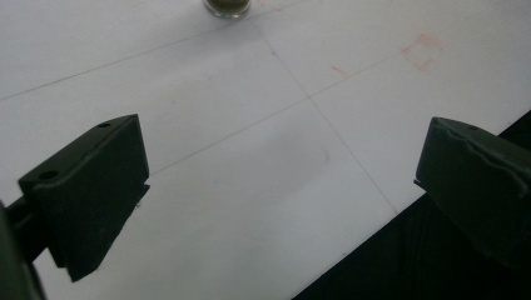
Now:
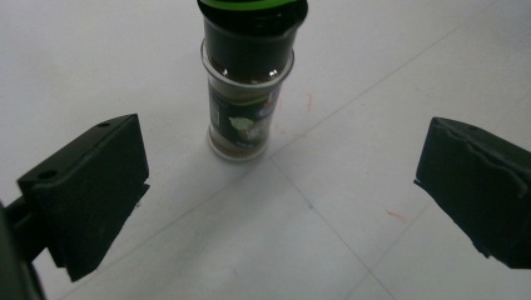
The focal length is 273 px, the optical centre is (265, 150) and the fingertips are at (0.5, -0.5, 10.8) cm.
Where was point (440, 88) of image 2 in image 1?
out of view
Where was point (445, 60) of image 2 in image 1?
out of view
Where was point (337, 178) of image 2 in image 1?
[299, 40]
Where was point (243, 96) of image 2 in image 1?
out of view
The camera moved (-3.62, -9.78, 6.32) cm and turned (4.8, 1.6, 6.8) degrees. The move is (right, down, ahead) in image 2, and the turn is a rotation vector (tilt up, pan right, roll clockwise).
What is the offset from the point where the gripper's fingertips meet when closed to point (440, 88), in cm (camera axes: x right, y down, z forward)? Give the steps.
Same point in image 1: out of view, so can't triangulate
Estimated depth ≈ 24.1 cm
Right of the camera ≈ 15.6 cm
Down from the camera ≈ -5.6 cm
Offset = (right, down, depth) - fingertips = (15.6, -5.6, 24.1) - (0.5, -0.5, 10.8) = (15.1, -5.1, 13.3) cm
Would the fingertips close on that exact spot? no
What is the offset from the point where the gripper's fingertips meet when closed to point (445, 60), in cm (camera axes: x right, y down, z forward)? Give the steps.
Same point in image 1: out of view, so can't triangulate
Estimated depth ≈ 26.1 cm
Right of the camera ≈ 17.4 cm
Down from the camera ≈ -8.7 cm
Offset = (right, down, depth) - fingertips = (17.4, -8.7, 26.1) - (0.5, -0.5, 10.8) = (16.9, -8.2, 15.3) cm
Would the fingertips close on that exact spot? no
